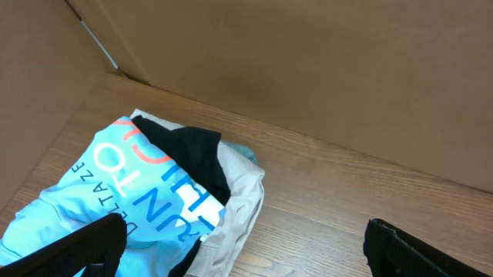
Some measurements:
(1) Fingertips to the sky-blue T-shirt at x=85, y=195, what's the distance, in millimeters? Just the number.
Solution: 258
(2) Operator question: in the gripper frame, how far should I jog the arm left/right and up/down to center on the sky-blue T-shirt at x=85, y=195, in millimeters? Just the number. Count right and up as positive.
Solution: [-180, -107]
